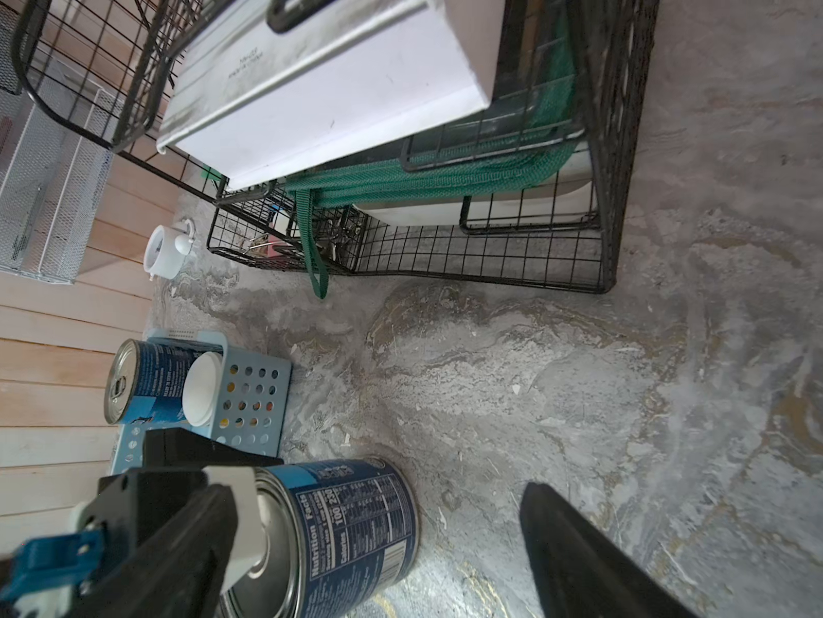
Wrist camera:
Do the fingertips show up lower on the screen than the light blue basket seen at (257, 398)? Yes.
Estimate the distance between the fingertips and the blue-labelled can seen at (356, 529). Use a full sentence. The distance from the fingertips to the blue-labelled can seen at (356, 529) is 13.3 cm.
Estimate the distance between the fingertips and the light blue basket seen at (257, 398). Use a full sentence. The distance from the fingertips to the light blue basket seen at (257, 398) is 27.9 cm.
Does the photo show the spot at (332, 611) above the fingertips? No.
